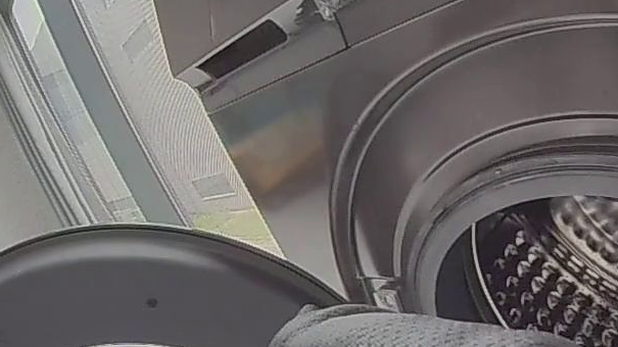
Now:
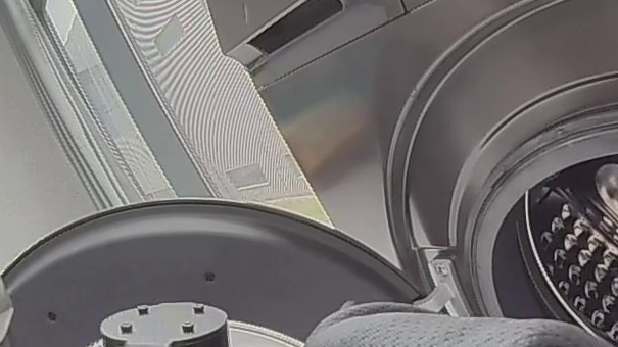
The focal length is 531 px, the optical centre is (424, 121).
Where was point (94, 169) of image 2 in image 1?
[56, 177]
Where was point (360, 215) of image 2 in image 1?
[306, 244]
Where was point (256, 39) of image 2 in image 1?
[205, 64]
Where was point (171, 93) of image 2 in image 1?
[135, 102]
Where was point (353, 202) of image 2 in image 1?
[300, 230]
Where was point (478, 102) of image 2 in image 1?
[418, 139]
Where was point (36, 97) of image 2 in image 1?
[0, 101]
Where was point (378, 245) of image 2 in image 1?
[324, 274]
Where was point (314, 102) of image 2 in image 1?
[261, 129]
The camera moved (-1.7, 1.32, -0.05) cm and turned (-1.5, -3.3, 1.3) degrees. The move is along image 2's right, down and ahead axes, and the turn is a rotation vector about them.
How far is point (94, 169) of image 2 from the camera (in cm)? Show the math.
Same point in image 1: (56, 177)
Lens distortion: too large to triangulate
Depth by eye ≈ 325.1 cm
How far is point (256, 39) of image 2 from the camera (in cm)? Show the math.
Same point in image 1: (205, 64)
Lens distortion: too large to triangulate
Depth by eye ≈ 40.4 cm
